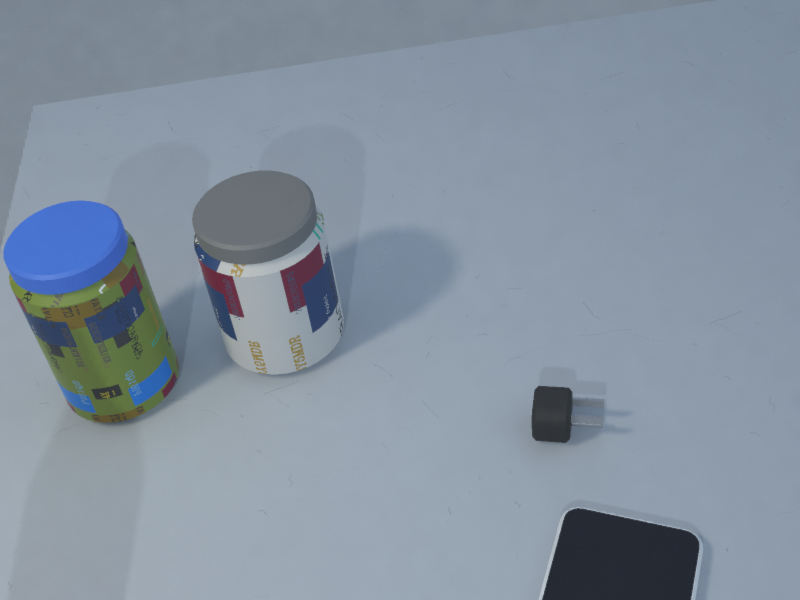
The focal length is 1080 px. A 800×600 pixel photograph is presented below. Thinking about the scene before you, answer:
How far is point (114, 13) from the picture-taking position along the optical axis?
9.805ft

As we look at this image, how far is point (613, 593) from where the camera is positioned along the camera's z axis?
0.561 m

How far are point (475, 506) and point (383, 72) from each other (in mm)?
464

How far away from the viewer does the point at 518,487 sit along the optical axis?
624mm

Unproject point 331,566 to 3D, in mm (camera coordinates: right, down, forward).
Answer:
(-38, 147, 600)

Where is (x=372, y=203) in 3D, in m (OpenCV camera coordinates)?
(-0.021, -0.073, 0.823)

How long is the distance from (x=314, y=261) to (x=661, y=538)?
0.838 feet

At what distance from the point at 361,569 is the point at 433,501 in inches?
2.30

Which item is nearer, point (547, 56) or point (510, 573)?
point (510, 573)

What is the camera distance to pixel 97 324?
627 mm

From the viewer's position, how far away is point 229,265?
642mm

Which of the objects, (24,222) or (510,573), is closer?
(510,573)

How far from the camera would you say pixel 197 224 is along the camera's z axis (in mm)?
647

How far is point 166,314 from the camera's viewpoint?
0.759 metres

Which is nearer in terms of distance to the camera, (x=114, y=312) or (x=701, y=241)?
(x=114, y=312)

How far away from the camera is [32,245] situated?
62.2cm

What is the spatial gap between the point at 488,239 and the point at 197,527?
0.966ft
